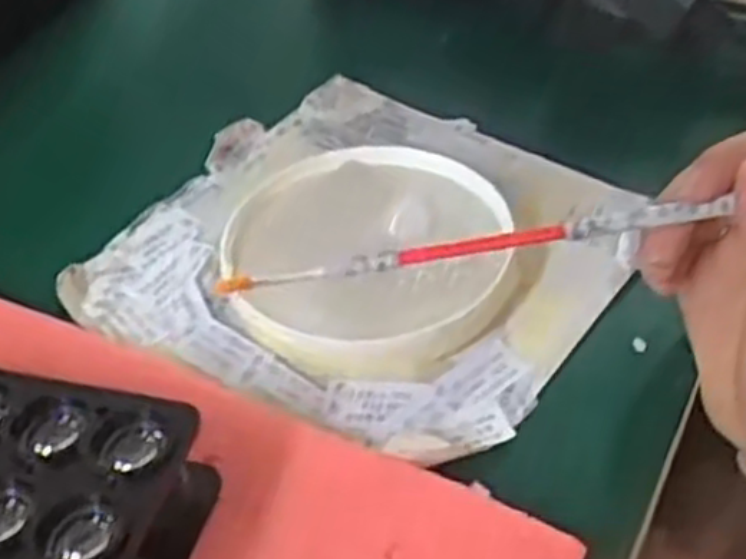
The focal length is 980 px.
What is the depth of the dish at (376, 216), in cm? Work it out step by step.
Edges: (219, 265), (520, 265)
Actual size ≈ 12.7 cm
Size in the image = 520 - 219 = 301 px
Distance = focal length · actual size / size in the image = 980 · 12.7 / 301 = 41.3 cm
